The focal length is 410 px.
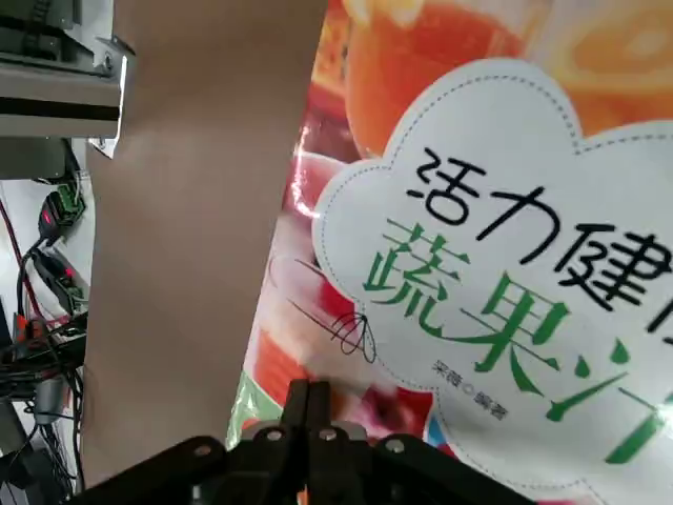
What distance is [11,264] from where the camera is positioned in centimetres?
53.3

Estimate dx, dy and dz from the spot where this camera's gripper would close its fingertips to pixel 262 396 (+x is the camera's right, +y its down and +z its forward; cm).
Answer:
(-2.3, 0.5, 1.6)

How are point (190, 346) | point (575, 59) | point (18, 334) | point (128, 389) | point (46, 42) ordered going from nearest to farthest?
point (575, 59), point (190, 346), point (46, 42), point (128, 389), point (18, 334)

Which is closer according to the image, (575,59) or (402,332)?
(575,59)

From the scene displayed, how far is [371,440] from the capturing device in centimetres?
14.3

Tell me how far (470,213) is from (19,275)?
23.25 inches

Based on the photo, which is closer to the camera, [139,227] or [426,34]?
[426,34]

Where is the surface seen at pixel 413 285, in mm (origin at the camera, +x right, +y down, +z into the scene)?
(23, 9, 123)

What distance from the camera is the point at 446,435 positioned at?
0.126m

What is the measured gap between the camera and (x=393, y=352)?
0.430ft

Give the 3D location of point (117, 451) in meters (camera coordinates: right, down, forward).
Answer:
(-0.236, 0.212, 0.432)

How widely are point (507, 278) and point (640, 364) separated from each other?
0.035 metres

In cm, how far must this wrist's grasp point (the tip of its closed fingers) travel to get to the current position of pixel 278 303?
3.9

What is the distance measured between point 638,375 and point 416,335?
0.056 metres

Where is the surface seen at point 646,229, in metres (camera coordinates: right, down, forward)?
(0.068, -0.005, 0.089)

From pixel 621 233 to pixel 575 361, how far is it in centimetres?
3.4

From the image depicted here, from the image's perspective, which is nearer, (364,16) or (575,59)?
(575,59)

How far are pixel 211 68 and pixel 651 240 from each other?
225 millimetres

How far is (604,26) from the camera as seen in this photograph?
3.43 inches

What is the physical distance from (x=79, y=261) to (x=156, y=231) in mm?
182

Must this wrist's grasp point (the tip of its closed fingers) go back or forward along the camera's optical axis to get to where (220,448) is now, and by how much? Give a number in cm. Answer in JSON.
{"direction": "back", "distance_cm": 5.1}

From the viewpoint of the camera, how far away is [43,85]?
247mm

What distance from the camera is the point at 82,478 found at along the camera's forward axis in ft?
1.704

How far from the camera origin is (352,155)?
0.413ft

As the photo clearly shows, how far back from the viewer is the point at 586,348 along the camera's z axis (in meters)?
0.100

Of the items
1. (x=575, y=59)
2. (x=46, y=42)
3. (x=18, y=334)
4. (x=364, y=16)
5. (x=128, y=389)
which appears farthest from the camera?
(x=18, y=334)

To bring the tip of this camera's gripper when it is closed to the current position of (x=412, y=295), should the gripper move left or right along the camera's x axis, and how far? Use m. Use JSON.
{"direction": "right", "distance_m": 0.031}
